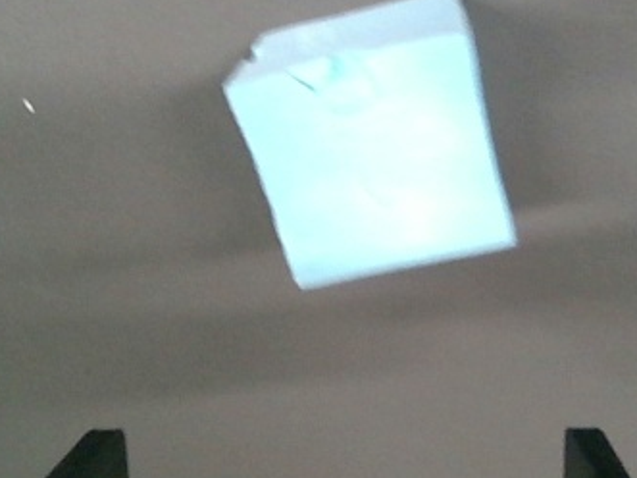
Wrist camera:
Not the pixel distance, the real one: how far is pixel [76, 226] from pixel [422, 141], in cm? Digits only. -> 13.8
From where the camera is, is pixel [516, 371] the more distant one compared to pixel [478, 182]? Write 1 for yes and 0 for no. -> 1
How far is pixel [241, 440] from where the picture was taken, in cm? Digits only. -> 30.7
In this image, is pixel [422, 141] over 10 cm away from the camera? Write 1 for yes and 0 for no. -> 1
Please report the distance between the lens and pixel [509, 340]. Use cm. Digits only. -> 27.6
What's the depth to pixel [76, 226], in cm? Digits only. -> 26.7
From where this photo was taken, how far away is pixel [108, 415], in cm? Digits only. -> 30.6
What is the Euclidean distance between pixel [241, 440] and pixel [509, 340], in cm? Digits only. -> 11.4
